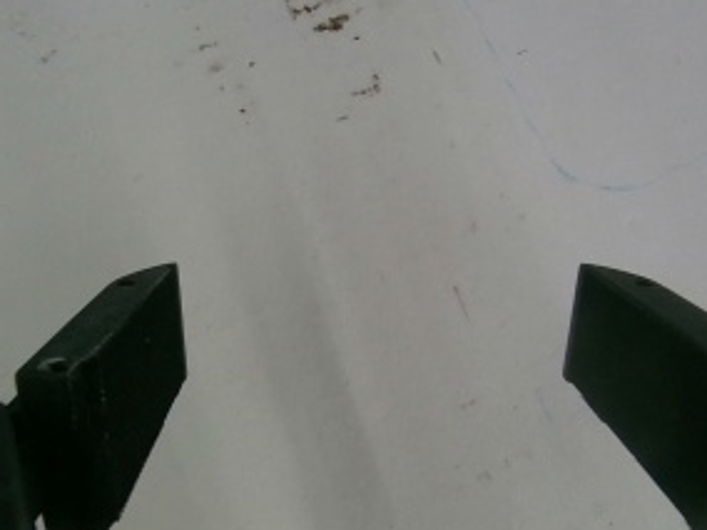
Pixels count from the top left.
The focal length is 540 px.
Tell me the distance from the viewpoint to the point at (655, 449). No need to be exact. Write numbers in words.
eight centimetres
Quick one: depth of the point at (695, 3)? No need to be exact. Write numbers in words.
twenty-six centimetres
Could you estimate how far the point at (267, 3) is from the camera? No need to be exact. Write numbers in words.
twenty-three centimetres
Compute the depth of the point at (496, 110) in camera coordinates. No need to be exact. Write numbers in words.
twenty-four centimetres
For the point at (70, 250) and the point at (553, 108), whose distance to the camera is larger?
the point at (553, 108)
Find the depth of the point at (441, 284). No need to be exact. Write numbers in words.
twenty-two centimetres
